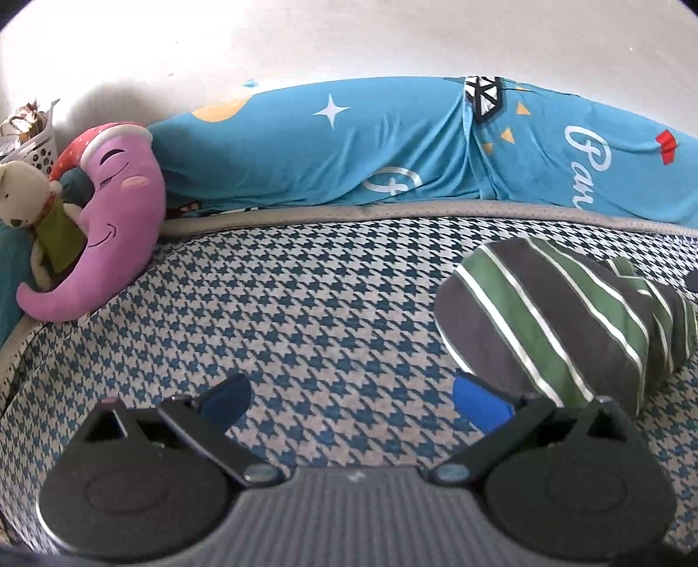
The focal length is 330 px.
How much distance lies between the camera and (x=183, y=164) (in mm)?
437

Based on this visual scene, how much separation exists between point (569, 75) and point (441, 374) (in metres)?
0.506

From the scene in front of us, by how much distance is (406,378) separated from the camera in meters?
0.254

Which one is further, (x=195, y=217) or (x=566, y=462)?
(x=195, y=217)

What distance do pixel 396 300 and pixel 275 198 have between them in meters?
0.254

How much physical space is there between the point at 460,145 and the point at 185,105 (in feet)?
1.493

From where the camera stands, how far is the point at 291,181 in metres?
0.431

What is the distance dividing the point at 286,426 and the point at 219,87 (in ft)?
1.626

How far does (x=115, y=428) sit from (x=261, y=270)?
30.4 centimetres

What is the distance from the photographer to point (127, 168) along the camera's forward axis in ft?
1.114

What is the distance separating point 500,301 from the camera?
0.749 ft

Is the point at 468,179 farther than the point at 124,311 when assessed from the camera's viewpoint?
Yes

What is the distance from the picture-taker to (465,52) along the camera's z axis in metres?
0.349

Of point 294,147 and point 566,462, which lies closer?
point 566,462

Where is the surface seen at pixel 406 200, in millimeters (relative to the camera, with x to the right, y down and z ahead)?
(68, -133, 419)

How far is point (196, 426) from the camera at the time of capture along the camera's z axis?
7.3cm

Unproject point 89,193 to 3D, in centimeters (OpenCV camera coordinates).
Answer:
(-47.2, -18.8, 40.6)

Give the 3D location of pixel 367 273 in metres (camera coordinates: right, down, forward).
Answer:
(0.011, -0.027, 0.340)

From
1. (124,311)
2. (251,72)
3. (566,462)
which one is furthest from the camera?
(251,72)

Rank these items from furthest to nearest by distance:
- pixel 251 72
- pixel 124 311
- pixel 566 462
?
pixel 251 72 → pixel 124 311 → pixel 566 462

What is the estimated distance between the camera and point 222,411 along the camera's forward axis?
0.344 feet

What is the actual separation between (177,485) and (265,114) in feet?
1.525

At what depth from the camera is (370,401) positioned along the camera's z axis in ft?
0.799
